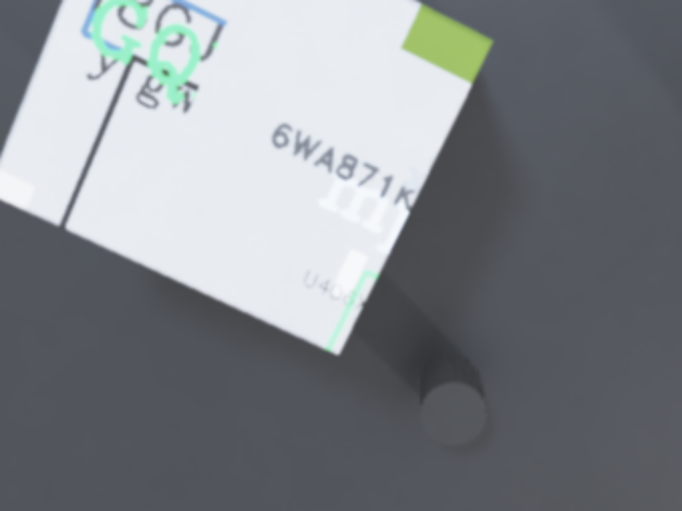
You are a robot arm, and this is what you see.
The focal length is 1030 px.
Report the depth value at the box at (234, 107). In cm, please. 18.8cm or so.
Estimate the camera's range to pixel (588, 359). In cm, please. Close to 28.4cm.
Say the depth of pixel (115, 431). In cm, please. Depth: 29.8cm.
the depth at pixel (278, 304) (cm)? I'd say 19.5cm.
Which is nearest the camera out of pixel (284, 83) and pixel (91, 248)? The nearer one is pixel (284, 83).
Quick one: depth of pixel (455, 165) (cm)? Around 27.6cm.
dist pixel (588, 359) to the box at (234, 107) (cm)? They're about 14.2cm apart.
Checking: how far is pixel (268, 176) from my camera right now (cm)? Maybe 19.0cm.
